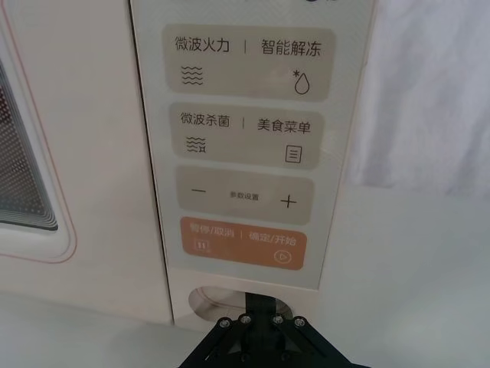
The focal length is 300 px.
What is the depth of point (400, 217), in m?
0.316
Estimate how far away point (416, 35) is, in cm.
34.5
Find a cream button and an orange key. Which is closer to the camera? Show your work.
Cream button: pixel (215, 301), depth ~ 16.7 cm
Orange key: pixel (241, 241), depth ~ 14.1 cm
Depths: 14.1 < 16.7
Answer: orange key
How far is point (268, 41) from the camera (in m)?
0.097
